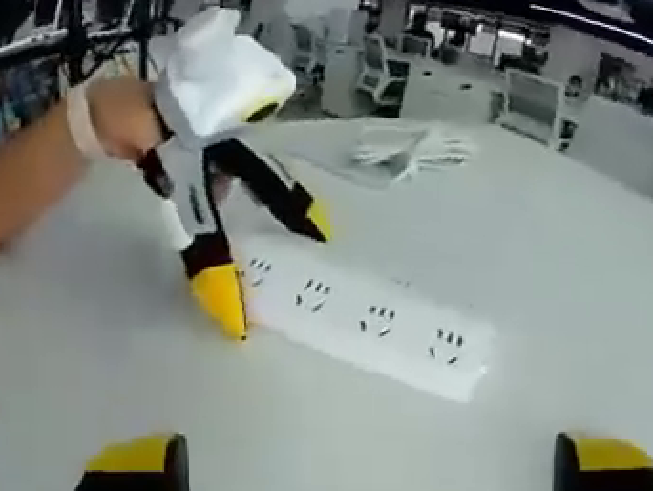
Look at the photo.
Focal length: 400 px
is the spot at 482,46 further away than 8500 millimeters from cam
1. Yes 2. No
2
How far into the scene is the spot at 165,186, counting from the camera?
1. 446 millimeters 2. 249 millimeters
2
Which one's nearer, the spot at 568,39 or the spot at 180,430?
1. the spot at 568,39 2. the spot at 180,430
2
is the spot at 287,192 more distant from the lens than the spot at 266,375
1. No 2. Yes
2
